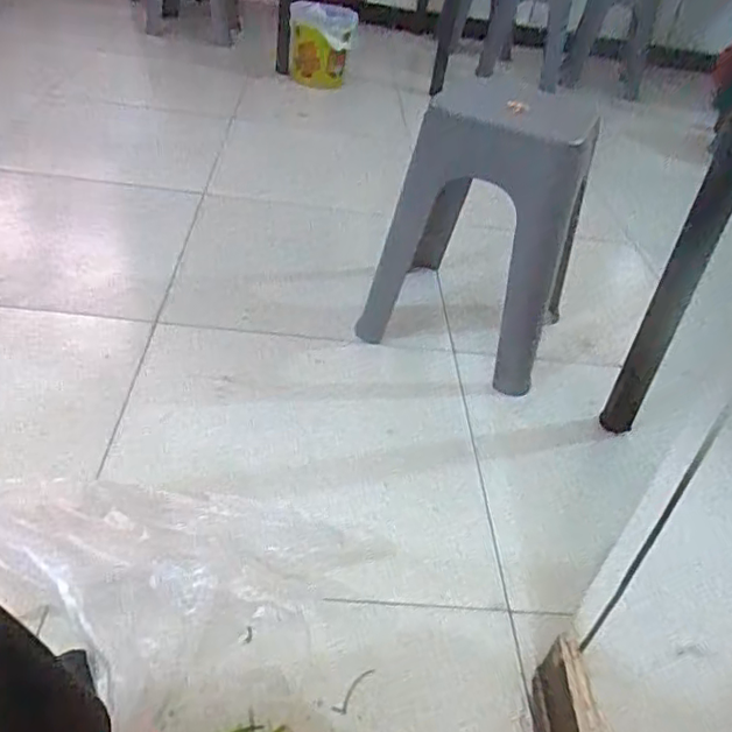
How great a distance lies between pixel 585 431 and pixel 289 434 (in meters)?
0.56

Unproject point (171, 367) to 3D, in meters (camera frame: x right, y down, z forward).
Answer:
(-0.348, 0.003, 1.238)

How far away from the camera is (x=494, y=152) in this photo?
1.46 m

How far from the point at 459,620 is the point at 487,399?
0.50 meters

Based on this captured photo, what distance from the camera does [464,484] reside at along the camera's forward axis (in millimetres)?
1124

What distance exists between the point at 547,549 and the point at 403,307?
25.06 inches

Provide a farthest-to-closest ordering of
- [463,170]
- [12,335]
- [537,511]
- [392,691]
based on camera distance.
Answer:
[463,170] > [12,335] > [537,511] > [392,691]

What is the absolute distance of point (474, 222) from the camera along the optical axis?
5.200 ft

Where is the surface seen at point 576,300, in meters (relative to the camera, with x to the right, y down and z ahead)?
(0.577, -0.181, 1.894)

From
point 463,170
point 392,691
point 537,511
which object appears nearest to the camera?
point 392,691

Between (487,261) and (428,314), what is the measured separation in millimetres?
198

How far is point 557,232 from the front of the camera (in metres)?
1.28

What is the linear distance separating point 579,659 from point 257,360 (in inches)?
28.88

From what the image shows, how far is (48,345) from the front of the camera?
1.22 meters

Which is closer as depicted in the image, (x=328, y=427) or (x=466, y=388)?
(x=328, y=427)

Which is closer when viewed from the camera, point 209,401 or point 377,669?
point 377,669

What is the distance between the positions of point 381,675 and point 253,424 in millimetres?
483

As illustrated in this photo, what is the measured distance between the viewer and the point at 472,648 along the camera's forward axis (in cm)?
90.0

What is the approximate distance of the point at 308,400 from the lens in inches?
47.32

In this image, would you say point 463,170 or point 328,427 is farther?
point 463,170

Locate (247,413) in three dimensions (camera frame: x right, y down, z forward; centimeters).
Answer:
(-20.5, 8.2, 119.4)

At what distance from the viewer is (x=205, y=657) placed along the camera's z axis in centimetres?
77.7

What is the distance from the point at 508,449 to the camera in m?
1.23
